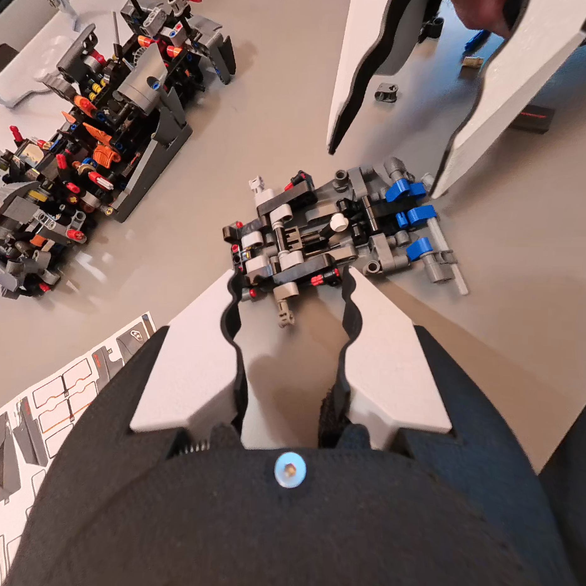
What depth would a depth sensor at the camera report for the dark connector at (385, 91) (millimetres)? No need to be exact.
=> 182
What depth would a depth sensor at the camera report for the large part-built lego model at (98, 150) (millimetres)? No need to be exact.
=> 213
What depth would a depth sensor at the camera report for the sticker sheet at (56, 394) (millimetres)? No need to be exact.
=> 184
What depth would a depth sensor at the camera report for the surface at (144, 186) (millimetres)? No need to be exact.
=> 212
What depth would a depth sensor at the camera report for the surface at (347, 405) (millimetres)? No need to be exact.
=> 72
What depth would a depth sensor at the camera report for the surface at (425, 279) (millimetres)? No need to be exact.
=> 151
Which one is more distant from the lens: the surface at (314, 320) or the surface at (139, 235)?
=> surface at (139, 235)
